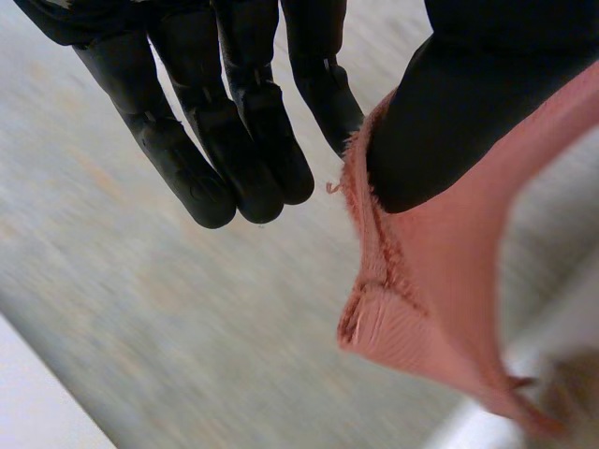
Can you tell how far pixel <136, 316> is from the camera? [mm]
Around 510 mm
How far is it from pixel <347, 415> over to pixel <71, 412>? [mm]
Around 368 mm
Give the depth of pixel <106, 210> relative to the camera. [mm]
Around 528 mm
